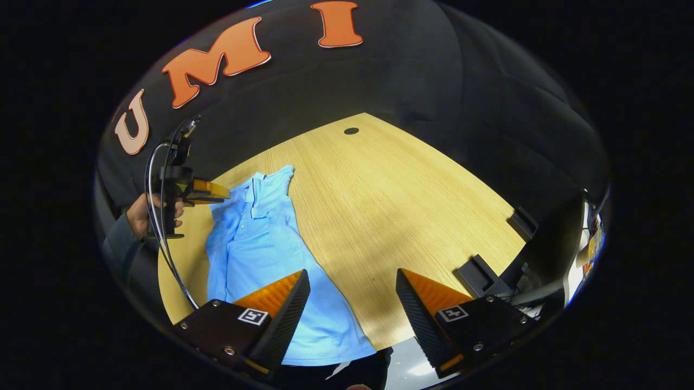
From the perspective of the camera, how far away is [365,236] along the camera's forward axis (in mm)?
284

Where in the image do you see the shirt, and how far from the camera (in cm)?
(261,244), 30.2 cm

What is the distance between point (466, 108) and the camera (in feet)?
1.457

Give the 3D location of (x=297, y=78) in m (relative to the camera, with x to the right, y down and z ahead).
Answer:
(-0.159, -0.429, 0.403)

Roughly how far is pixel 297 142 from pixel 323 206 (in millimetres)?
371

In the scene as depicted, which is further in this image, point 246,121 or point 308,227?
point 246,121

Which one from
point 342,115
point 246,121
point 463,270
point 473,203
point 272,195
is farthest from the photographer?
point 342,115

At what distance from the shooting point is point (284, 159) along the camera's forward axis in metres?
0.518

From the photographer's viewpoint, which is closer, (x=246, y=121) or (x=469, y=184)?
(x=469, y=184)

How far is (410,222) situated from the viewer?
0.284 m

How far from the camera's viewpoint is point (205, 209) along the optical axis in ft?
1.409

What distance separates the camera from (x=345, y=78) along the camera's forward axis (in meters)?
0.462

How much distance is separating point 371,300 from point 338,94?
2.199ft

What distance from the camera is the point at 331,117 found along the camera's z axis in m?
0.602

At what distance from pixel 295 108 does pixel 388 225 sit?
0.522 metres

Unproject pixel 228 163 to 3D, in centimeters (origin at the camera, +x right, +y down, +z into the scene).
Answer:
(-46.9, -15.8, 55.3)

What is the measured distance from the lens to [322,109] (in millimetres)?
554

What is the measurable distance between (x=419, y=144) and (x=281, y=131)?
0.477 metres

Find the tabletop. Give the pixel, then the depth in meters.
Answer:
(351, 131), 0.557 meters
